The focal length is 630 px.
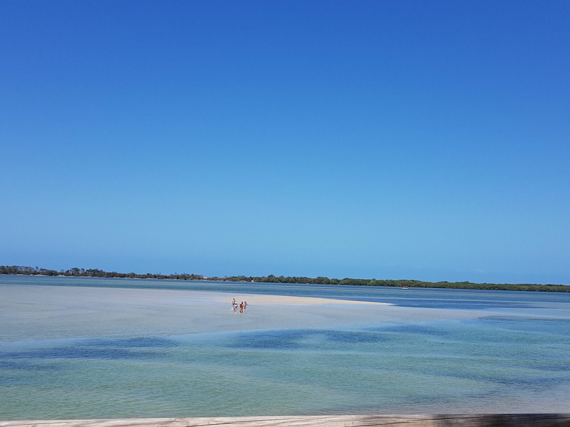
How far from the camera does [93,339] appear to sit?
32.8 metres

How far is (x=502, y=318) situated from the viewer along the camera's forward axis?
65.6m

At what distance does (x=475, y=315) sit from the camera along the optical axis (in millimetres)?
71726

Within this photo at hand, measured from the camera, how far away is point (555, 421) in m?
2.16

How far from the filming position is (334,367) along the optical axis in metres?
24.3

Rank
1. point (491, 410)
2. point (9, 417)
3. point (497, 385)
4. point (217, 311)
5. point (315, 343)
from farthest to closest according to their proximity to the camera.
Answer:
point (217, 311), point (315, 343), point (497, 385), point (491, 410), point (9, 417)

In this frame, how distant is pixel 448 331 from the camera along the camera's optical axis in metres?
45.9

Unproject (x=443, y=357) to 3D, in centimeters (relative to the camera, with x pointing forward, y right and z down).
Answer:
(2868, 732, 664)

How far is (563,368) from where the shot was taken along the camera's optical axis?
86.0 ft

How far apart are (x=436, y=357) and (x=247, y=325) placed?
1880 cm

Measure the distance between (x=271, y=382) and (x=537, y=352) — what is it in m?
18.2

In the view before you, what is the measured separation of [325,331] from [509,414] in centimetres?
4079

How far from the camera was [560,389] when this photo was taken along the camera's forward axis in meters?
20.6

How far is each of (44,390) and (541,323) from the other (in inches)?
2091

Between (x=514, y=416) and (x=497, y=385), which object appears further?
(x=497, y=385)

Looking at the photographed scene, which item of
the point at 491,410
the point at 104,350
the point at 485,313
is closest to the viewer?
the point at 491,410

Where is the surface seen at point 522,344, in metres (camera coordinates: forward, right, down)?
(36.54, 13.94, 7.72)

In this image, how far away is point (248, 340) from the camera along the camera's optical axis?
113 feet

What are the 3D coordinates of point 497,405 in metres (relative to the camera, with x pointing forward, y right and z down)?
(17.26, 5.92, 5.36)

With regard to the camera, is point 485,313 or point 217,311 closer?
point 217,311

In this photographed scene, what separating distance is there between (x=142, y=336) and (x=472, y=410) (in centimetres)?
2305

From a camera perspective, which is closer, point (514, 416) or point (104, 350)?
point (514, 416)

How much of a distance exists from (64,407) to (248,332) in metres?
24.2
